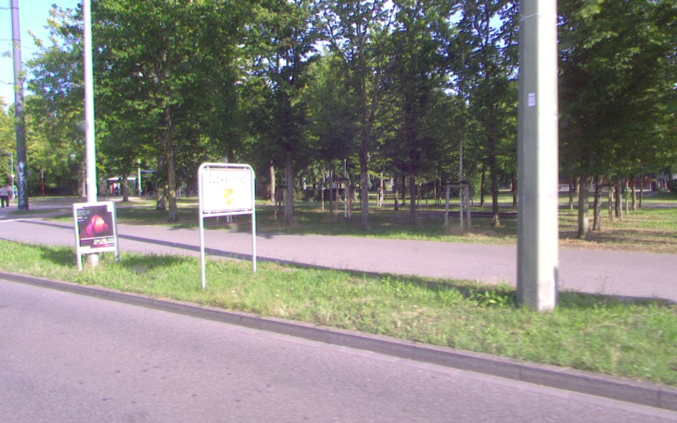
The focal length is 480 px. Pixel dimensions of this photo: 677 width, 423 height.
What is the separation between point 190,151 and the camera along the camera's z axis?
21736 millimetres

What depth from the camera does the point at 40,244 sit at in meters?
12.5

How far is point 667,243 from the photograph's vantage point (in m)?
9.74

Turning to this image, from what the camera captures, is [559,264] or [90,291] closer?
[559,264]

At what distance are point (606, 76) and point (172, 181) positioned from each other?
1583 centimetres

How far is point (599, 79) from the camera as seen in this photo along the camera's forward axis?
8.41 meters

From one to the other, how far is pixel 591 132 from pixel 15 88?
28062 mm

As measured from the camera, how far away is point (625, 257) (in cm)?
802

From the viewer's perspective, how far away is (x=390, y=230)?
42.9 feet

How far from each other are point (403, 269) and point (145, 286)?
12.8 feet

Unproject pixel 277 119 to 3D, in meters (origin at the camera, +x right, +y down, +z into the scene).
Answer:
(-1.87, -2.76, 15.32)

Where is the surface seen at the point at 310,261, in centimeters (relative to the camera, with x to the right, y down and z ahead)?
(-49, 88, 894)

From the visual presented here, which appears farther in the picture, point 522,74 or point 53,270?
point 53,270

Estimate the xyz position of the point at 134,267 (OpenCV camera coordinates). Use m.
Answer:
(-3.53, 0.93, 8.82)

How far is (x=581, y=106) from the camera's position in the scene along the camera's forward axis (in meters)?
8.73

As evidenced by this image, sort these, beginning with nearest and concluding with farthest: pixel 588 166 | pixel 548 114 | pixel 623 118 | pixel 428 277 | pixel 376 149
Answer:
pixel 548 114 → pixel 428 277 → pixel 623 118 → pixel 588 166 → pixel 376 149

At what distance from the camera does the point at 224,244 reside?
11479 mm

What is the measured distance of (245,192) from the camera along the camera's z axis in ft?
25.0

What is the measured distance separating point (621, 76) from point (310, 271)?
6.23 meters

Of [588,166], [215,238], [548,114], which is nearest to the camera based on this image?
[548,114]

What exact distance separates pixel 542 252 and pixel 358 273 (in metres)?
3.15

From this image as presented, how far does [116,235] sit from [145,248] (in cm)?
198

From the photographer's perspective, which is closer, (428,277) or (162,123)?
(428,277)
